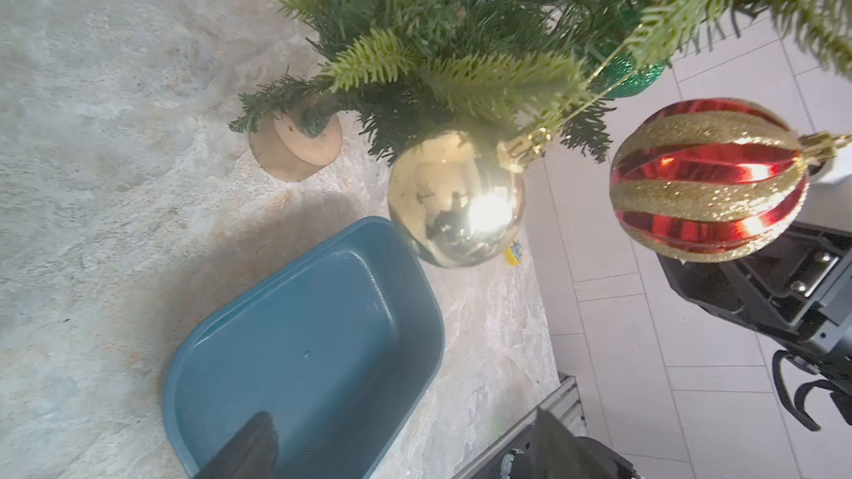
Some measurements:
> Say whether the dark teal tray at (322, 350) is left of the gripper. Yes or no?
Yes
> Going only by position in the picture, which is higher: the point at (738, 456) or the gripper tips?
The gripper tips are higher in the picture.
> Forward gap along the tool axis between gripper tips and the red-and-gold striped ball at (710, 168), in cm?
7.9 centimetres forward.
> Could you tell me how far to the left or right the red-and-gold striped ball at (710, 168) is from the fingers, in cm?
I'd say 12.7 centimetres to the right.
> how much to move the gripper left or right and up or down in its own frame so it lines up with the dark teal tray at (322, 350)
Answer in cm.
You'd move 8.0 centimetres to the left and 17.1 centimetres down.
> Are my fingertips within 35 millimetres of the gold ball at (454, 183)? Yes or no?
No
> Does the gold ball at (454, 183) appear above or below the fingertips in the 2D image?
In the 2D image, the gold ball at (454, 183) is above the fingertips.
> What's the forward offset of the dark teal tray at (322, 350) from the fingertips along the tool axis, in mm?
The dark teal tray at (322, 350): 188 millimetres.
